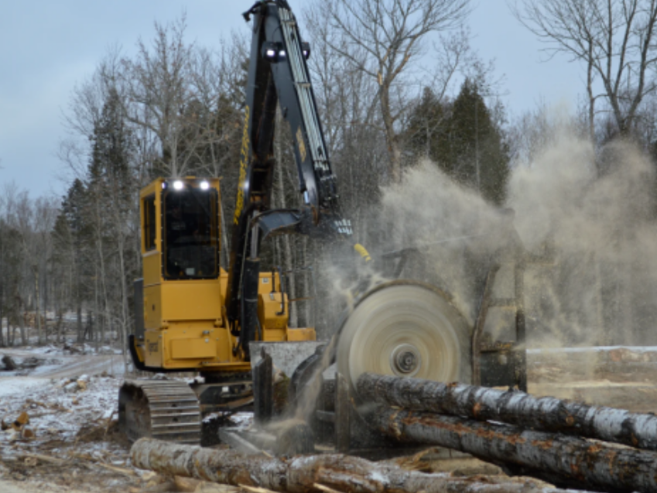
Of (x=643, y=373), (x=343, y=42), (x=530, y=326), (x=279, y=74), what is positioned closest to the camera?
(x=279, y=74)

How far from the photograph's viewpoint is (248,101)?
31.1ft

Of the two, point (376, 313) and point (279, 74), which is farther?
point (279, 74)

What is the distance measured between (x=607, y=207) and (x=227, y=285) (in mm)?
6117

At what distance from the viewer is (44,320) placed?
6318 centimetres

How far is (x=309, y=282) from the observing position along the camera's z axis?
27413 mm

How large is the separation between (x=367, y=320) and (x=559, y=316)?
673 cm

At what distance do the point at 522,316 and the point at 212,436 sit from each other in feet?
17.2

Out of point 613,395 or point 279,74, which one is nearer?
point 279,74

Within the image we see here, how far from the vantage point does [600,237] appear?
11.4m

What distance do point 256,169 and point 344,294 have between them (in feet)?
7.79

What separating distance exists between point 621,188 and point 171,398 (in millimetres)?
10535

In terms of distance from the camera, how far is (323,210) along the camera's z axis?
7881 mm

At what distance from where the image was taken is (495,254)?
289 inches

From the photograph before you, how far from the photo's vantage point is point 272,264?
29.4m

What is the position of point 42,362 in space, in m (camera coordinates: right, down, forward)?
(-15.00, 6.10, 40.43)

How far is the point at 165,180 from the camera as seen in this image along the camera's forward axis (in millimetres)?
10093

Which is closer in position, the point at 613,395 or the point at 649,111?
the point at 613,395

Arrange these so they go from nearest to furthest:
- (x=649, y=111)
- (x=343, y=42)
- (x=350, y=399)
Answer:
(x=350, y=399) → (x=343, y=42) → (x=649, y=111)

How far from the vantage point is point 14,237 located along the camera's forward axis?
70873mm

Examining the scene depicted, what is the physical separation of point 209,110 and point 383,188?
364 inches

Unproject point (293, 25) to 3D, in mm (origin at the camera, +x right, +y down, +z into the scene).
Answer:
(-400, -2539, 8760)

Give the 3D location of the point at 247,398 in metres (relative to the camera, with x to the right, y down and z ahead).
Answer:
(-1.09, 2.03, 10.20)
